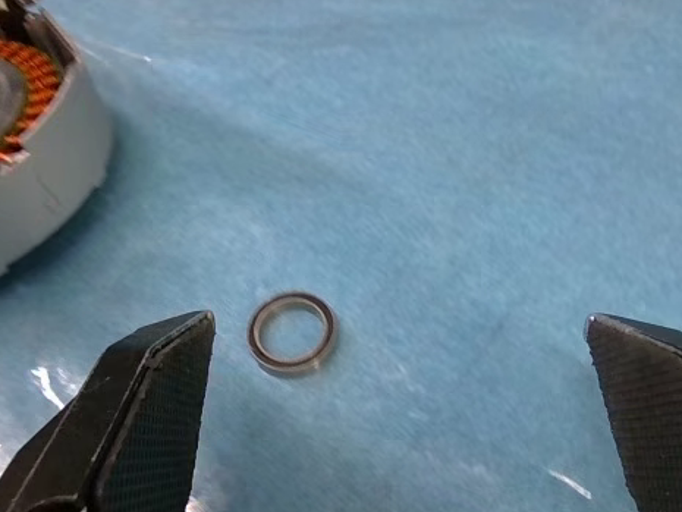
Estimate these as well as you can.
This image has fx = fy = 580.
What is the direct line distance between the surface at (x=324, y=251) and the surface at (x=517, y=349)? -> 53 mm.
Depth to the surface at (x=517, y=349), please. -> 129 mm.
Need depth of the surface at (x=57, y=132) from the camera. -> 139 mm.
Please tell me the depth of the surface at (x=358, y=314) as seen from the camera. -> 137 mm.
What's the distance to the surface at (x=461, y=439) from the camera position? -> 118 mm.
